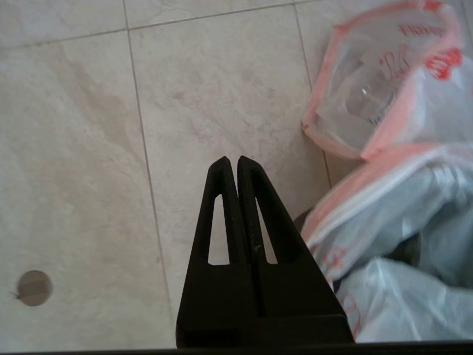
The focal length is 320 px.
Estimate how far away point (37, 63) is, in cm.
59.6
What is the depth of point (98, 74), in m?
0.589
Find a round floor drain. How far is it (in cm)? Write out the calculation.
Pixel: (34, 284)
Edge pixels: (26, 304), (42, 272)
Apparent size = √((42 − 26)² + (304 − 272)²) = 36 px
Actual size ≈ 6.2 cm
Distance from the camera = focal length × actual size / apparent size = 320 × 6.2 / 36 = 55.1 cm
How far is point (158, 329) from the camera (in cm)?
53.9
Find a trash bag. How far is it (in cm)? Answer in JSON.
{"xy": [402, 92], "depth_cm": 27.6}
